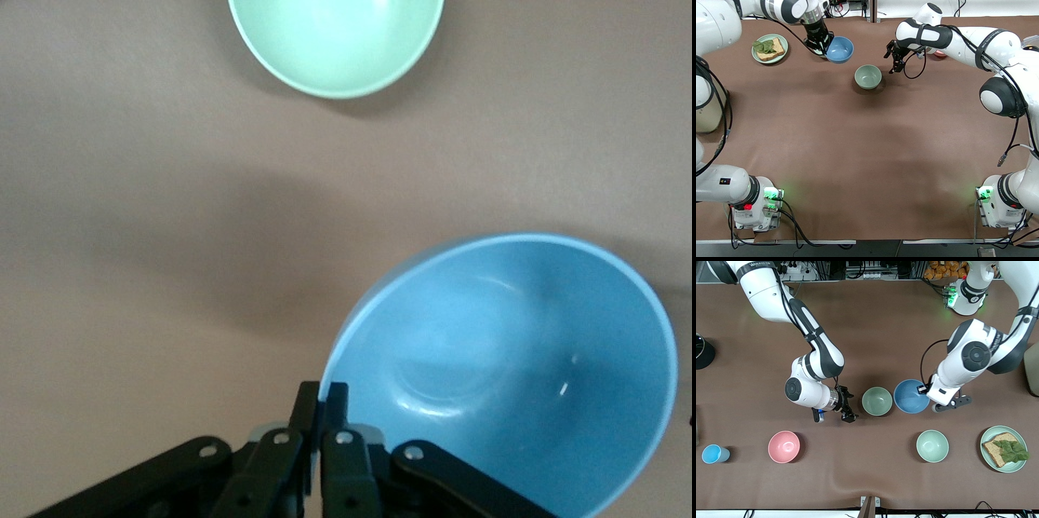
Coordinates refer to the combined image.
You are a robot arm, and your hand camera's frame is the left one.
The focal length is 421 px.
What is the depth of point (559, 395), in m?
0.18
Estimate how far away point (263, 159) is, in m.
0.33
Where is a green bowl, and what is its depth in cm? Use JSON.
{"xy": [335, 44], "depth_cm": 30.6}
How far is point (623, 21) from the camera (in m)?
0.32
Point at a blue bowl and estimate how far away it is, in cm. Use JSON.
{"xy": [509, 366], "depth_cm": 19.4}
